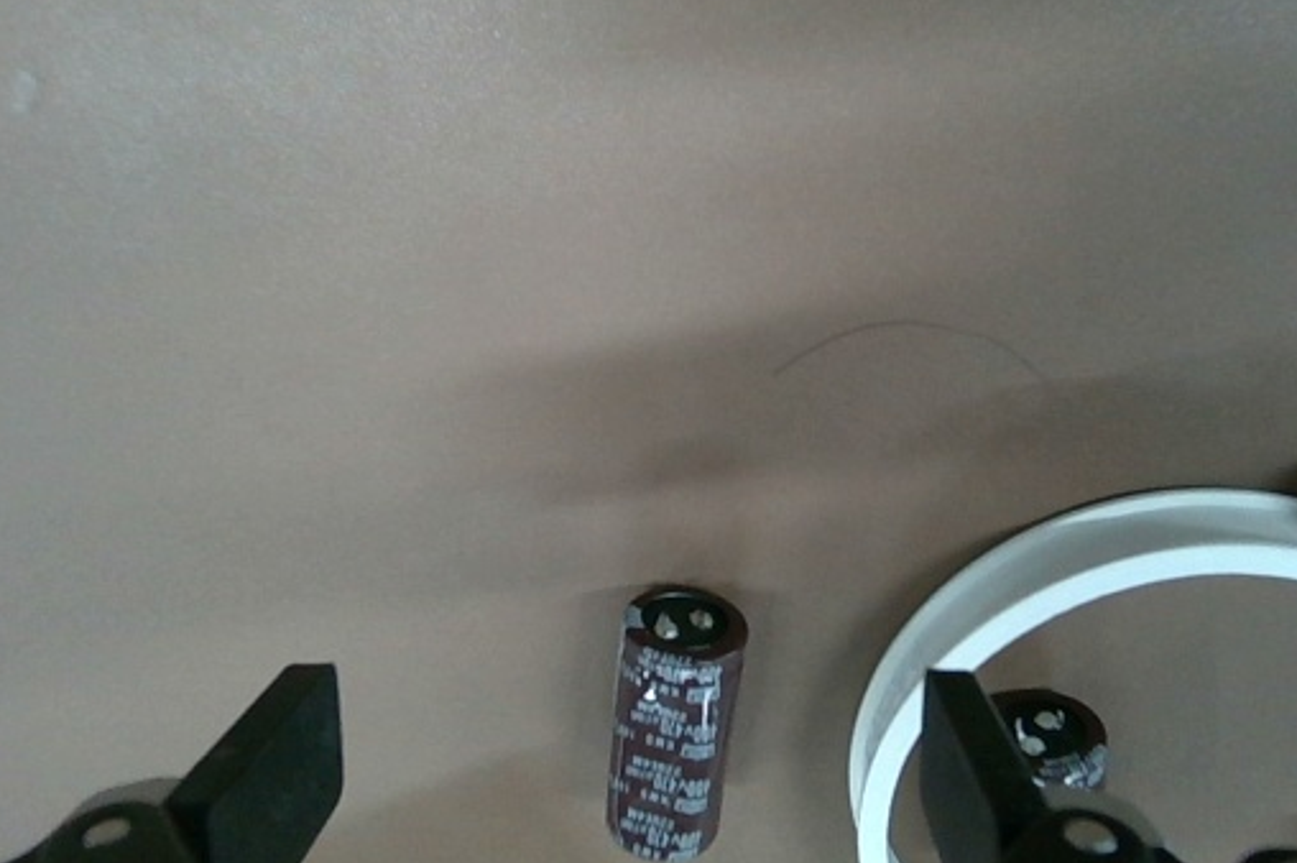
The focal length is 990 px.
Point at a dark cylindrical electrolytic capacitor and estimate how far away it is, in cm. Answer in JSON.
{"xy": [680, 631], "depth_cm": 23.1}
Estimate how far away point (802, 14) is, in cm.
20.2
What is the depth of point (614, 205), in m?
0.217
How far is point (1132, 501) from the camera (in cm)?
23.3
